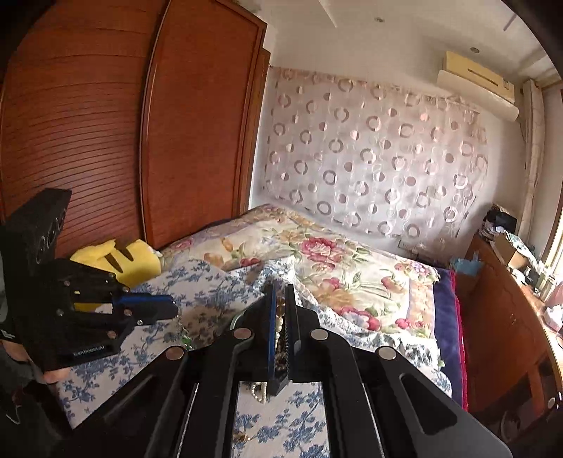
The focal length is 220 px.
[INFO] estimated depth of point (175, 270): 0.482 metres
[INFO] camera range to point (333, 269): 1.085 metres
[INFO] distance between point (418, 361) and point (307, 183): 1.905 metres
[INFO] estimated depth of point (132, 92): 0.572 metres
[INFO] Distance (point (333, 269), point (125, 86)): 1.291 metres
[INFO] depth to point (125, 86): 0.533 metres
